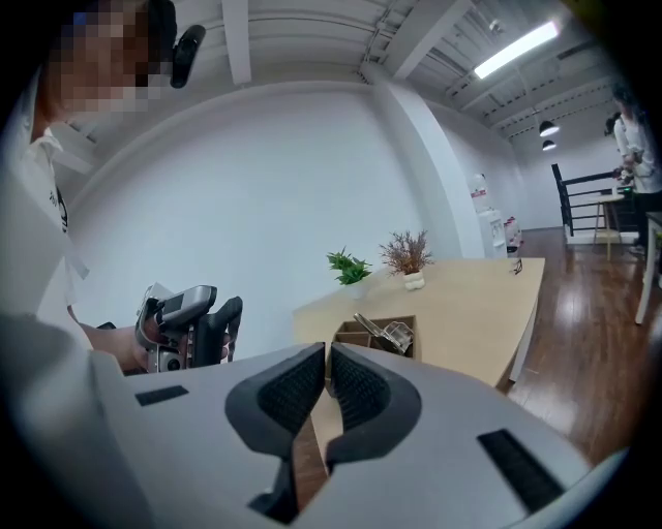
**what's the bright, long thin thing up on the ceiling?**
it's a strip light that's switched on.

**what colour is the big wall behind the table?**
the wall is white.

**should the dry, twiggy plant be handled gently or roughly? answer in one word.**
gently

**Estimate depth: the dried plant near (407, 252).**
About 64.1 centimeters.

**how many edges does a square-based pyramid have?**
a square-based pyramid has eight edges.

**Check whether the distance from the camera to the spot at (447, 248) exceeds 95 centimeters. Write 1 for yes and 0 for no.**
1

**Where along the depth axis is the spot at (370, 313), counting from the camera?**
64.3 centimeters or so.

